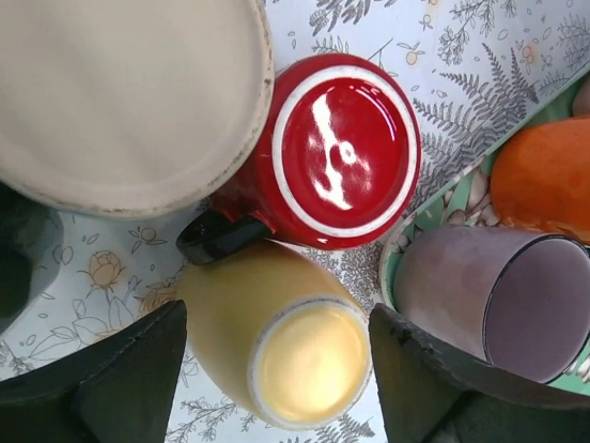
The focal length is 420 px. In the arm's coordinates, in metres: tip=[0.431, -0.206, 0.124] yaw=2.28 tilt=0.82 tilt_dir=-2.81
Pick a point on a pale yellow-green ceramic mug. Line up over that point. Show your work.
Pale yellow-green ceramic mug: at (280, 338)
Where the gripper would land: (267, 306)
Offset right in the picture ≈ 0.002 m
Offset up in the picture ≈ -0.011 m
Picture right, in the arm's axes = (cos(yaw), sin(yaw)) = (cos(2.28), sin(2.28)) = (-0.651, 0.759)
Picture up, in the arm's axes = (-sin(yaw), cos(yaw)) = (-0.759, -0.651)
Move = offset right × picture right + offset up × picture up = 0.002 × (-0.651, 0.759) + (-0.011) × (-0.759, -0.651) = (0.007, 0.009) m
Goal = tip + move = (0.431, -0.206) + (0.007, 0.009) = (0.438, -0.197) m
Length of the move = √(0.007² + 0.009²) = 0.011 m
Lined up before moving (within 0.02 m)? 0.011 < 0.02, so yes
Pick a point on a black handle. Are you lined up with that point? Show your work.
Black handle: at (211, 238)
Where the gripper would land: (267, 306)
Offset right in the picture ≈ -0.012 m
Offset up in the picture ≈ 0.022 m
Picture right, in the arm's axes = (cos(yaw), sin(yaw)) = (cos(2.28), sin(2.28)) = (-0.651, 0.759)
Picture up, in the arm's axes = (-sin(yaw), cos(yaw)) = (-0.759, -0.651)
Move = offset right × picture right + offset up × picture up = -0.012 × (-0.651, 0.759) + 0.022 × (-0.759, -0.651) = (-0.009, -0.023) m
Goal = tip + move = (0.431, -0.206) + (-0.009, -0.023) = (0.422, -0.229) m
Length of the move = √((-0.009)² + (-0.023)²) = 0.025 m
Lined up (within 0.02 m)? 0.025 ≥ 0.02, so no
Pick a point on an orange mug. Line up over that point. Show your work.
Orange mug: at (555, 179)
Where the gripper would land: (267, 306)
Offset right in the picture ≈ 0.205 m
Offset up in the picture ≈ 0.057 m
Picture right, in the arm's axes = (cos(yaw), sin(yaw)) = (cos(2.28), sin(2.28)) = (-0.651, 0.759)
Picture up, in the arm's axes = (-sin(yaw), cos(yaw)) = (-0.759, -0.651)
Move = offset right × picture right + offset up × picture up = 0.205 × (-0.651, 0.759) + 0.057 × (-0.759, -0.651) = (-0.177, 0.118) m
Goal = tip + move = (0.431, -0.206) + (-0.177, 0.118) = (0.254, -0.088) m
Length of the move = √((-0.177)² + 0.118²) = 0.213 m
Lined up before moving (within 0.02 m)? 0.213 ≥ 0.02, so no
